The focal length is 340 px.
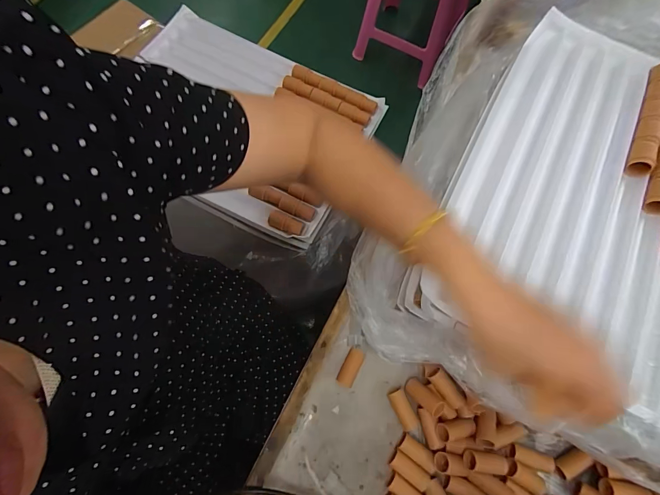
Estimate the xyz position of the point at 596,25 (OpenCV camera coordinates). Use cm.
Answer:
(36.3, -30.2, 45.9)

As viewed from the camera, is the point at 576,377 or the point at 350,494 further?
the point at 350,494

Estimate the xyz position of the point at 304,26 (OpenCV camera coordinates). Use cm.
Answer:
(-12.1, -104.7, 159.8)

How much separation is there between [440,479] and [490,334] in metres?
0.247

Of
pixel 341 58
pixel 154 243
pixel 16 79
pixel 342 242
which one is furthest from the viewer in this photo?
pixel 341 58

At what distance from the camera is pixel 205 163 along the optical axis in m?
0.236

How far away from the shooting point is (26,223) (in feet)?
0.535

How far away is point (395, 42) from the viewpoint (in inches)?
51.40

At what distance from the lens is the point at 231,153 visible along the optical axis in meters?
0.250

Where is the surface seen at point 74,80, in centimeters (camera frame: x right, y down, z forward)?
(-11.4, -7.4, 15.0)

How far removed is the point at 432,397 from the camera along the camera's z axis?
1.320ft

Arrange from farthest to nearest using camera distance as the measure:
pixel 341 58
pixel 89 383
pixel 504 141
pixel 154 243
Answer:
1. pixel 341 58
2. pixel 504 141
3. pixel 89 383
4. pixel 154 243

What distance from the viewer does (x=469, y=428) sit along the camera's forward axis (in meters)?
0.391

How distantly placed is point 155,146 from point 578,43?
55.8 centimetres

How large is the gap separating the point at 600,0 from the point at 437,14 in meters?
0.880

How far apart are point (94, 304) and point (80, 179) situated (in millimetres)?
83

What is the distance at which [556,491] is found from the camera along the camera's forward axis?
400 mm

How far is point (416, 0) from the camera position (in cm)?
144.2

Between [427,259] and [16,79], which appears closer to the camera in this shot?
[16,79]

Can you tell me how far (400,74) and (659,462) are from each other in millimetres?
1417

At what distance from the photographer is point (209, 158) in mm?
235

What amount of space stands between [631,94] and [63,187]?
0.617 m

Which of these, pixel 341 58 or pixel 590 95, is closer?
pixel 590 95
